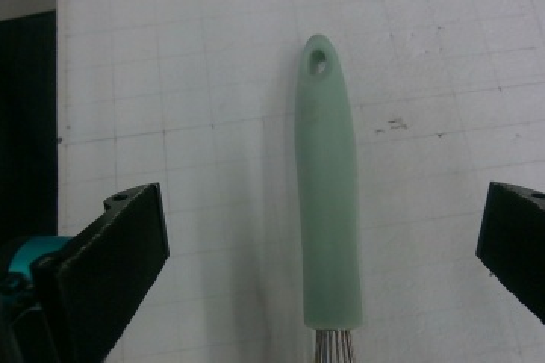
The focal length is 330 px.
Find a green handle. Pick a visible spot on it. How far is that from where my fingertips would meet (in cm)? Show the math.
Where the fingertips would meet: at (312, 200), depth ≈ 11.2 cm
Green handle: at (327, 189), depth ≈ 12.8 cm
Forward = object depth − fingertip depth = 12.8 − 11.2 = 1.6 cm
Right of the fingertips ≈ 0.7 cm
Down from the fingertips ≈ -0.3 cm
Straight-line distance = √(forward² + right² + down²) = √(1.6² + 0.7² + (-0.3)²) = 1.8 cm
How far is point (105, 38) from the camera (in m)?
0.17
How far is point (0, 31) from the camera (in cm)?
29.4
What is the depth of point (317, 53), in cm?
15.1
